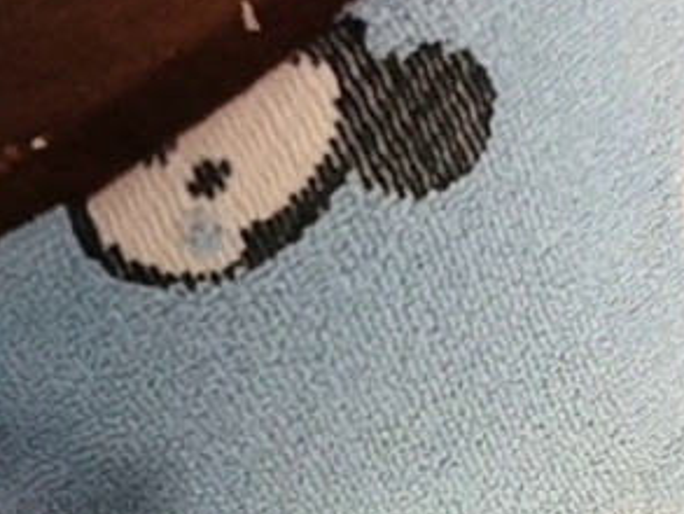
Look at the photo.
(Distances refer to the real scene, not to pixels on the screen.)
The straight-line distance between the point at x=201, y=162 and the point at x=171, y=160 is 0.4 cm.
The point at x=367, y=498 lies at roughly 12.1 cm from the camera.
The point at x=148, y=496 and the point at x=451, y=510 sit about 5.0 cm from each other.
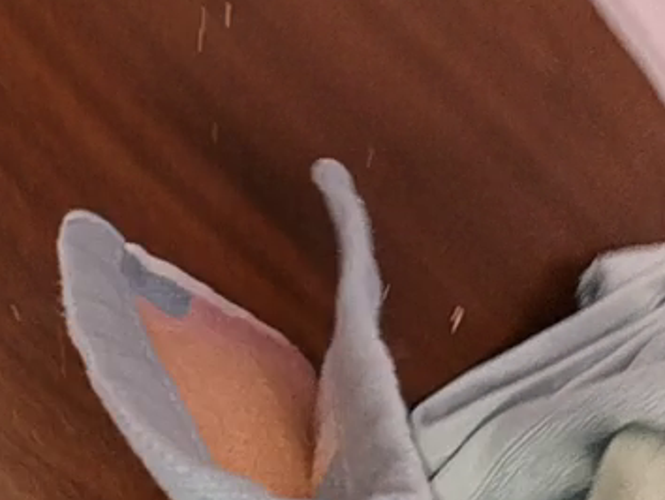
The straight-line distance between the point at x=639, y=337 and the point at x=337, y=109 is 14.9 cm.
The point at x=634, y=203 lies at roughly 27.9 cm from the camera.
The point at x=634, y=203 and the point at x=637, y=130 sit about 3.6 cm from each other.
